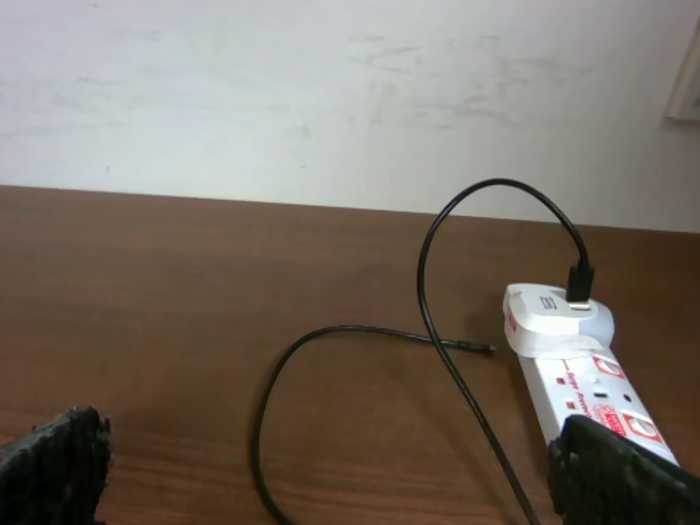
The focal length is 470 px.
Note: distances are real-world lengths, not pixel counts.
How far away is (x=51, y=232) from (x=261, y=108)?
283 millimetres

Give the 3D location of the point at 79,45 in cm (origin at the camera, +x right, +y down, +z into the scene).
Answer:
(-32.1, -25.7, 54.5)

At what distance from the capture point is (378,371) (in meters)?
0.361

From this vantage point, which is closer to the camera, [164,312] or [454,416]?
[454,416]

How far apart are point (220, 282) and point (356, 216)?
215 millimetres

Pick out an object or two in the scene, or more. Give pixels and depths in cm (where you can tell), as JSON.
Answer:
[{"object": "charger cable", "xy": [423, 277]}, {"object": "adapter", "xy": [557, 317], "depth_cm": 33.4}, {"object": "strip", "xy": [595, 394], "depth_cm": 31.4}]

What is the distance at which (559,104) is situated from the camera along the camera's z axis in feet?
1.812

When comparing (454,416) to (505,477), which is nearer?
(505,477)

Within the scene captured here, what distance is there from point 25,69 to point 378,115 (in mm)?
436

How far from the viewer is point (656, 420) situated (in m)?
0.334

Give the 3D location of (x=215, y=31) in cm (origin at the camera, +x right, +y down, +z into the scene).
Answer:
(-15.4, -26.4, 53.1)

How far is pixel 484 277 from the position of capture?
49.1 centimetres

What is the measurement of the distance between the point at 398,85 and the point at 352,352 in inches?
13.03

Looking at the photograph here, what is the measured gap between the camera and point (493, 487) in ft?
0.918

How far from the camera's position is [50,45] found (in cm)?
54.7

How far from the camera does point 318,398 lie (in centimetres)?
33.2

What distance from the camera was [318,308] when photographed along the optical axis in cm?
42.8

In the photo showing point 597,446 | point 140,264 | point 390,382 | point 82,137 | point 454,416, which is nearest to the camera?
point 597,446
